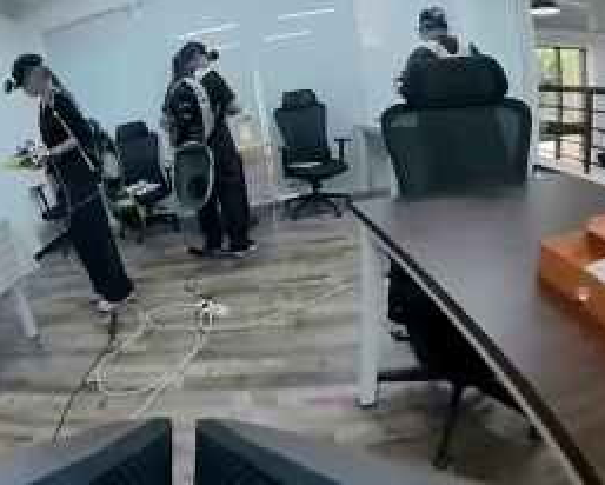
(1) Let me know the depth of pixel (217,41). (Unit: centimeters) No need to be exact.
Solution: 330 centimeters.
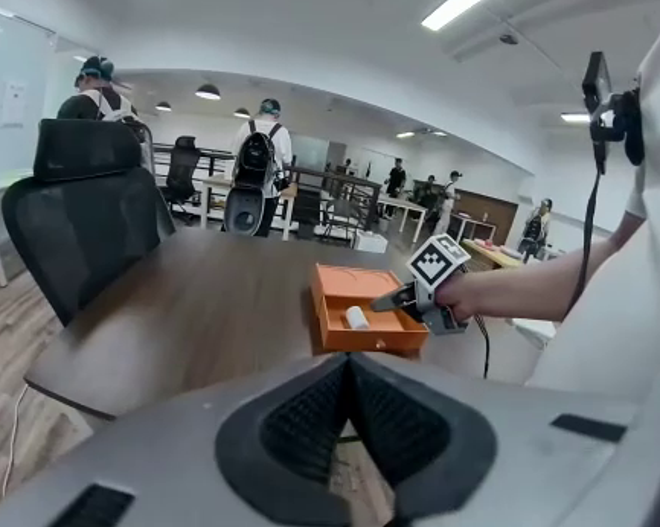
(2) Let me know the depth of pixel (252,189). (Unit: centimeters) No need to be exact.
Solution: 128 centimeters.
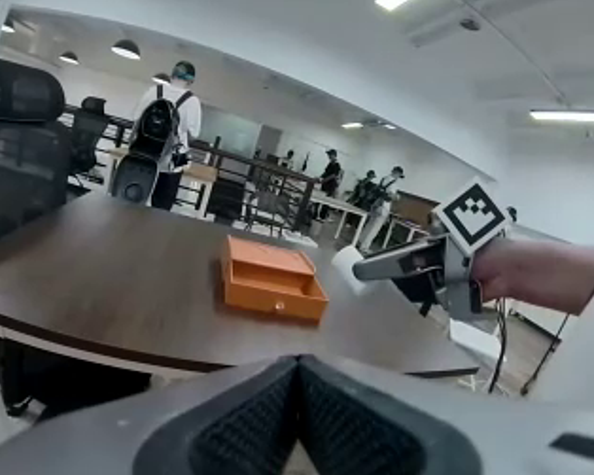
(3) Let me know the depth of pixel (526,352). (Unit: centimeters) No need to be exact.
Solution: 277 centimeters.
